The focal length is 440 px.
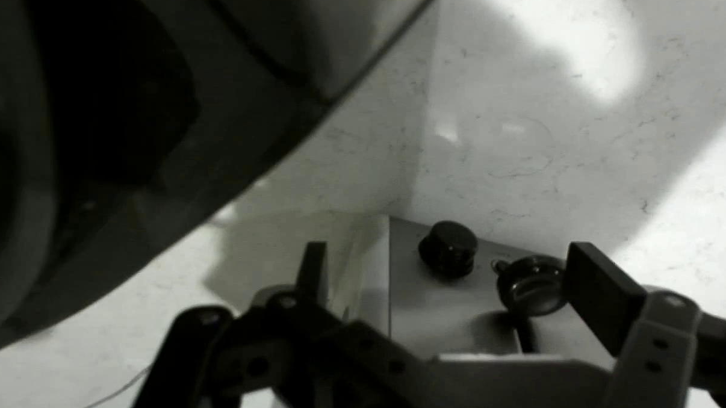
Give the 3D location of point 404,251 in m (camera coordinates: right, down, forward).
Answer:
(0.021, 0.024, 0.224)

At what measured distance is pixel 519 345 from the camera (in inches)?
7.62

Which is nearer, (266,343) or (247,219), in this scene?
(266,343)

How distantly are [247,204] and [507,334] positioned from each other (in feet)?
0.550

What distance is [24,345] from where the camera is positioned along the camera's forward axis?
0.379 metres

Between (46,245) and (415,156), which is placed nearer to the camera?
(46,245)

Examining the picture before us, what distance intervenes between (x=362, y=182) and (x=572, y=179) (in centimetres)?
12.0

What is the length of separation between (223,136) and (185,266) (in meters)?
0.264

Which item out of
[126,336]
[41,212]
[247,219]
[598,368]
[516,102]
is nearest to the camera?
[41,212]

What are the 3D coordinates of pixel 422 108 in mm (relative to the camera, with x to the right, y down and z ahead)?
(31, -50, 231)

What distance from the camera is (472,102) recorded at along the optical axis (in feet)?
0.747

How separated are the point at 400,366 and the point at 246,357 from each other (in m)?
0.046

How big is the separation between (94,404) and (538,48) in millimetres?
484

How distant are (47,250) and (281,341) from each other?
53mm

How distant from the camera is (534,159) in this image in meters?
0.246

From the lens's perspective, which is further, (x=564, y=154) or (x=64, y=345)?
(x=64, y=345)

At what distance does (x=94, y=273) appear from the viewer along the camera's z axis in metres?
0.097

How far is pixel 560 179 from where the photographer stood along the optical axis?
0.252 meters

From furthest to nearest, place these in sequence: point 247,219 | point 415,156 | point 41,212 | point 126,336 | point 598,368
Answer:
point 126,336, point 247,219, point 415,156, point 598,368, point 41,212

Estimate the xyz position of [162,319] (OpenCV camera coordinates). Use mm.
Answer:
(-157, 91, 346)

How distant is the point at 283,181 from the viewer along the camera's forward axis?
0.263m

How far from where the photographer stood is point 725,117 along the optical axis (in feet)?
0.741

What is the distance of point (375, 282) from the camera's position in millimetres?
206
